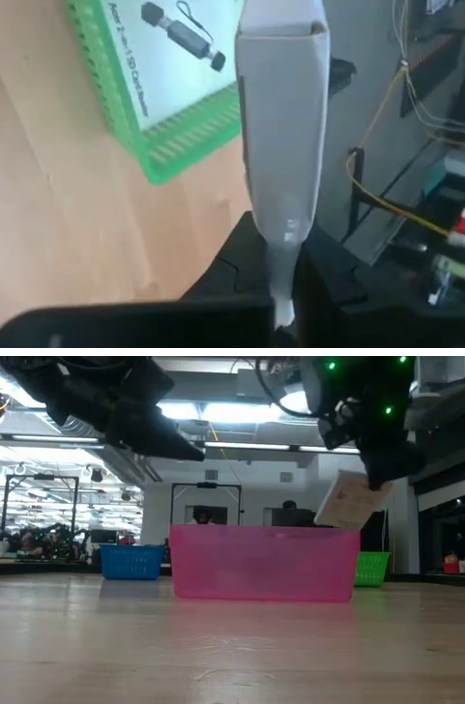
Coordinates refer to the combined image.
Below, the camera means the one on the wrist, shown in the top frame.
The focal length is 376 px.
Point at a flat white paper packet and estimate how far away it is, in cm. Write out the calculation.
Location: (280, 108)
Endpoints: (244, 149), (322, 149)
Size in pixels = 322 - 244 = 78 px
Actual size: about 1.5 cm
Depth = focal length * actual size / size in pixels = 376 * 1.5 / 78 = 7.2 cm
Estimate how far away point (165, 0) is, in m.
0.226
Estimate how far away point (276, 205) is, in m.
0.081
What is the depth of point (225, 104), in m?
0.269
